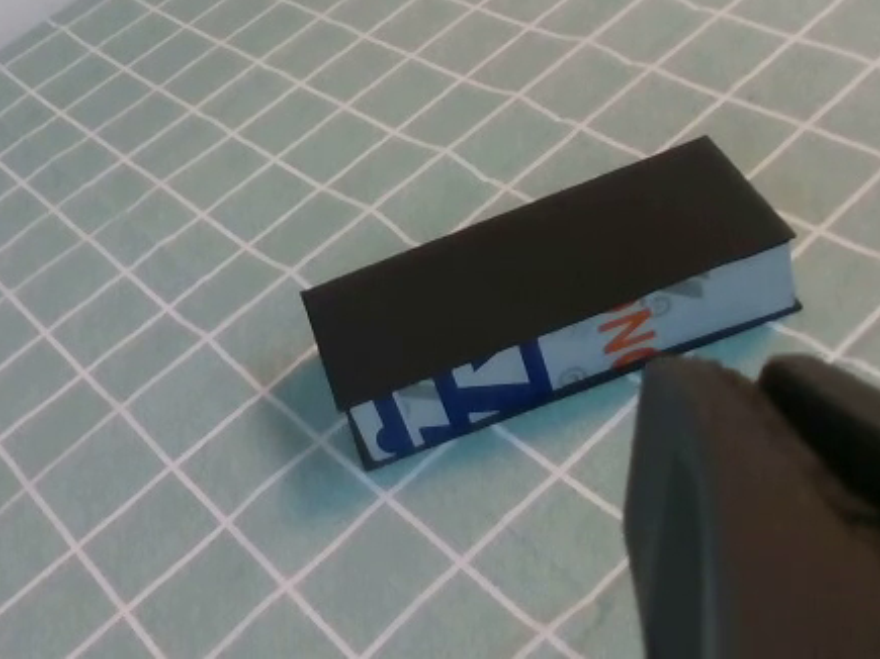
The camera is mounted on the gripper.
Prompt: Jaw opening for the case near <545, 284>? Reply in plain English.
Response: Edge to edge, the case near <545, 284> spans 7.4 cm.

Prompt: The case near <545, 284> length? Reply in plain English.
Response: The actual length of the case near <545, 284> is close to 16.9 cm.

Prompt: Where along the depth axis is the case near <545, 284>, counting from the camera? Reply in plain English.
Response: The distance between the lens and the case near <545, 284> is 44.7 cm.

